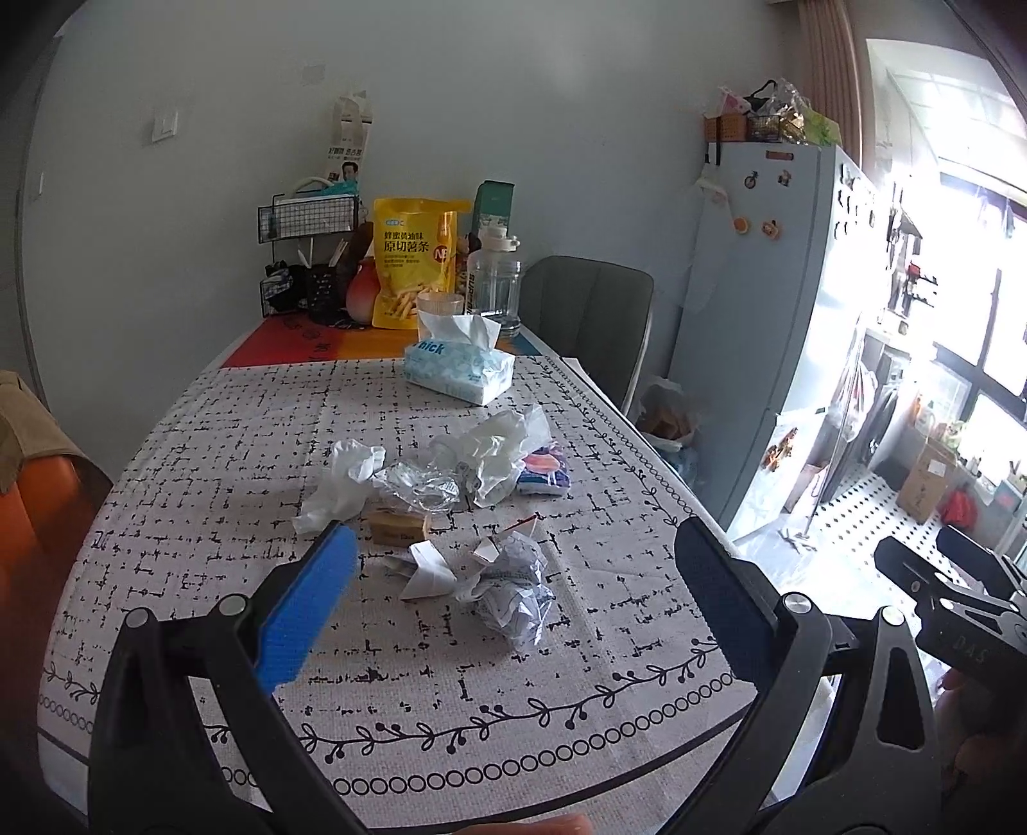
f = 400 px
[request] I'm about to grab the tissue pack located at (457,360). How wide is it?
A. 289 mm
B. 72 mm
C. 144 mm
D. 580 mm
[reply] C
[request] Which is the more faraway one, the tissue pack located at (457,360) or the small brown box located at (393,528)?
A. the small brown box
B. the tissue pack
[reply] B
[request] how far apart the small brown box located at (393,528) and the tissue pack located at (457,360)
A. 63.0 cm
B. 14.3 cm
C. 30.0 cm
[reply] C
